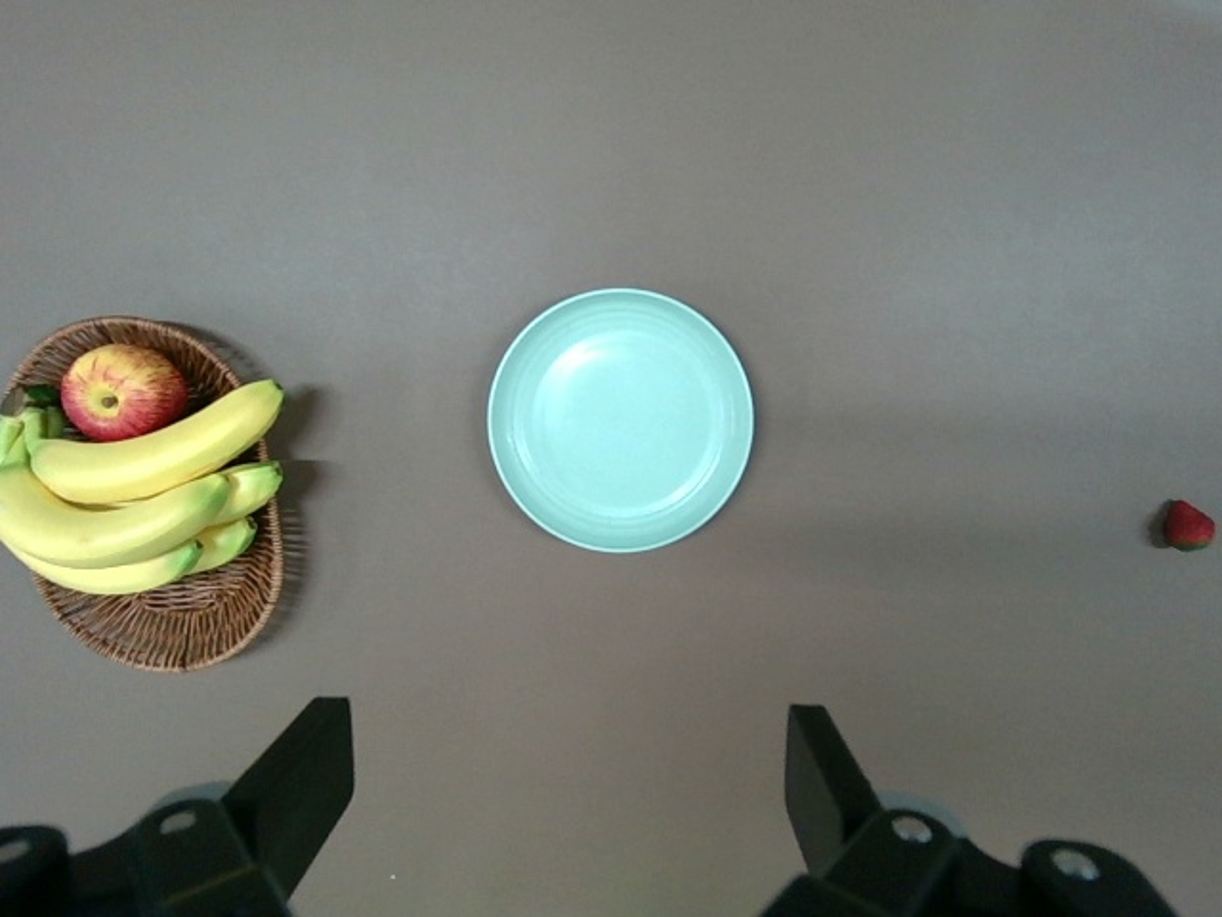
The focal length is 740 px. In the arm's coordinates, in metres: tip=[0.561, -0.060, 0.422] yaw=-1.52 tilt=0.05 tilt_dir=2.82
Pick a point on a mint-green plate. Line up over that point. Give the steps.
Mint-green plate: at (623, 419)
Spot straight below the gripper: (613, 475)
Error right in the image: about 0.008 m
Error up in the image: about 0.044 m
Image right, in the arm's axes = (cos(yaw), sin(yaw)) = (cos(-1.52), sin(-1.52)) = (0.051, -0.999)
Image up, in the arm's axes = (-sin(yaw), cos(yaw)) = (0.999, 0.051)
Move = error right * image right + error up * image up = 0.008 * (0.051, -0.999) + 0.044 * (0.999, 0.051) = (0.044, -0.006) m
Target = tip + move = (0.561, -0.060) + (0.044, -0.006) = (0.605, -0.066) m
Distance to move = sqrt(0.044^2 + (-0.006)^2) = 0.044 m
Lined up before the move (within 0.02 m)? 0.044 >= 0.02, so no
